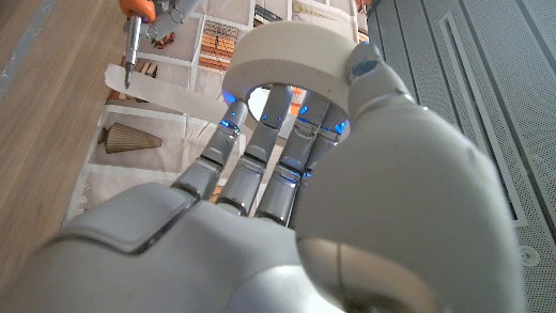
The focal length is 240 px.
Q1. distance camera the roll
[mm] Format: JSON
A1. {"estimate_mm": 120}

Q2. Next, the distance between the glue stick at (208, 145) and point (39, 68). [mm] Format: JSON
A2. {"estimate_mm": null}

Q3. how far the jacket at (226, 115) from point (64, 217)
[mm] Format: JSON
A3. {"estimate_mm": null}

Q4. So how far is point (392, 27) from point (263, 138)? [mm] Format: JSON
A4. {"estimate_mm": 2264}

